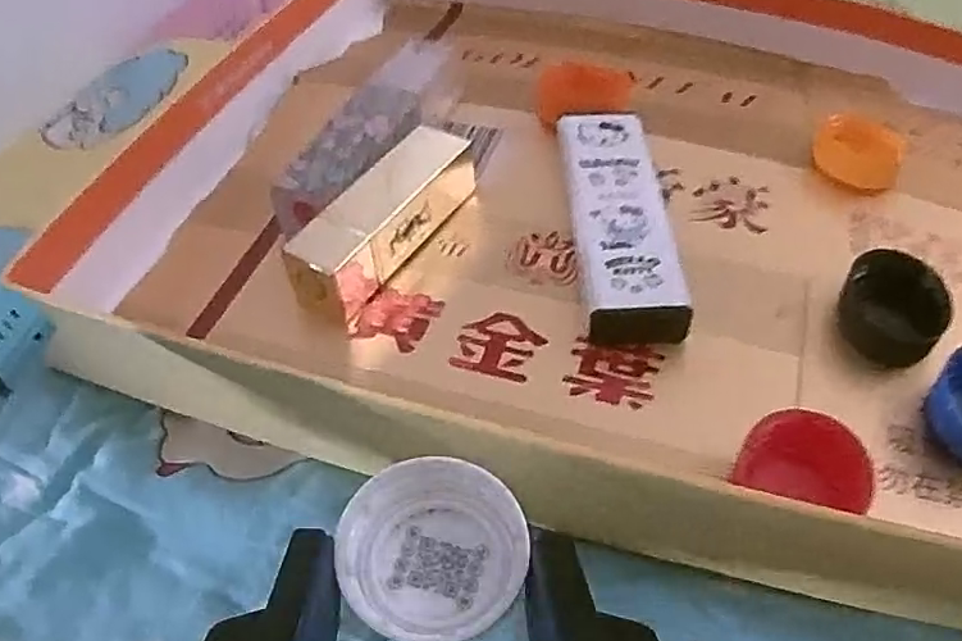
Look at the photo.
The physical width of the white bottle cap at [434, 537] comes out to 1.2 inches.
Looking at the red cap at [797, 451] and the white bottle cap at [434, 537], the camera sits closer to the white bottle cap.
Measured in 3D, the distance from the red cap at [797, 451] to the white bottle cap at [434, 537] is 3.2 inches.
